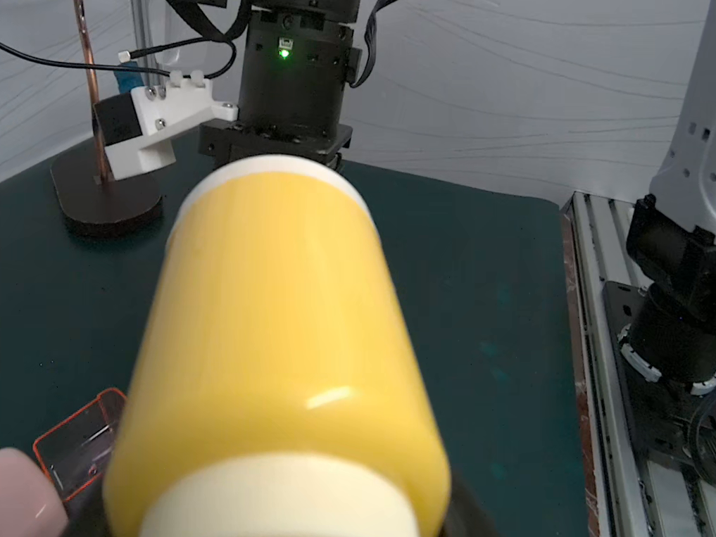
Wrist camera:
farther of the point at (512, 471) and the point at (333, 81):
the point at (512, 471)
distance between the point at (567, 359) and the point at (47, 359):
44.6 cm
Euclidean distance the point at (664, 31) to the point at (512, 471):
52.0 cm
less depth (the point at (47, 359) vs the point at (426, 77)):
the point at (47, 359)
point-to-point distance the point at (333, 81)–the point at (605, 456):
34.6 cm
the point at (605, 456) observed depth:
41.3 cm
